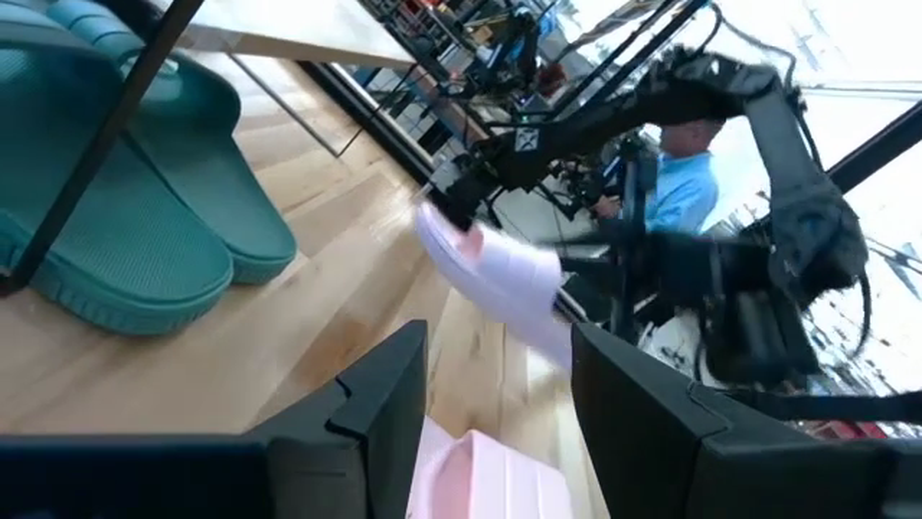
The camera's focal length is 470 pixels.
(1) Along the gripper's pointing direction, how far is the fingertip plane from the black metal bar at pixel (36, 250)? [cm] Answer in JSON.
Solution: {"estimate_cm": 7.5}
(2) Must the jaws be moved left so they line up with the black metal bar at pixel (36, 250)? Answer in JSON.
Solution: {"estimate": true}
